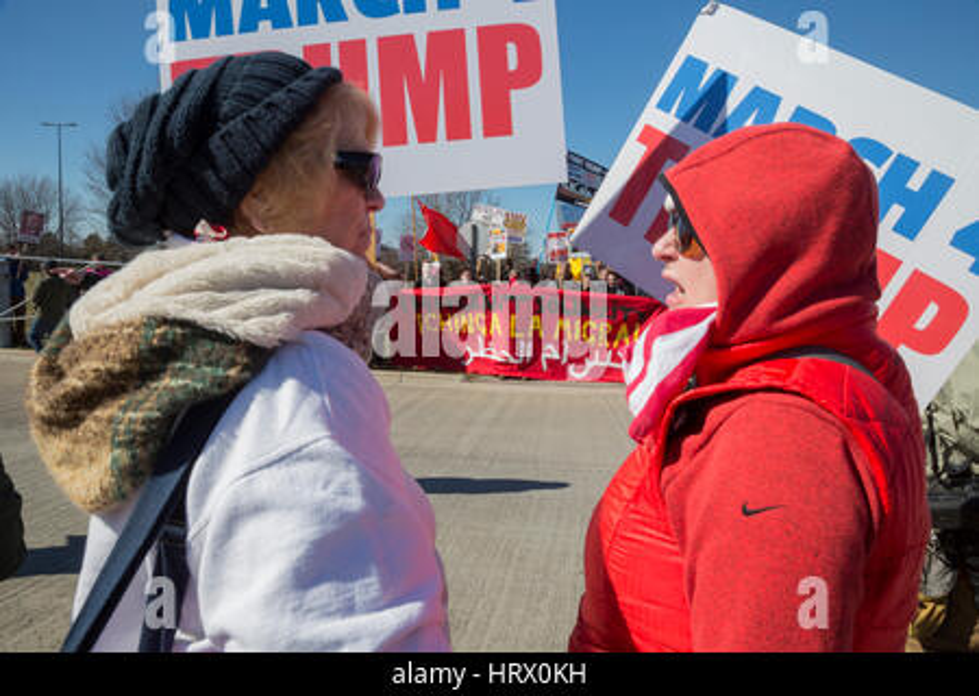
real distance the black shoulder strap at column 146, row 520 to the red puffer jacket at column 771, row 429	32.2 inches
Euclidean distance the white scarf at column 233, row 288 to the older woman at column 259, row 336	3.5 inches
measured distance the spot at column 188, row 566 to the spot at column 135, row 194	21.7 inches
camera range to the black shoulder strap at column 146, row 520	40.5 inches
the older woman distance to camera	41.4 inches
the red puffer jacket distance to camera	46.5 inches
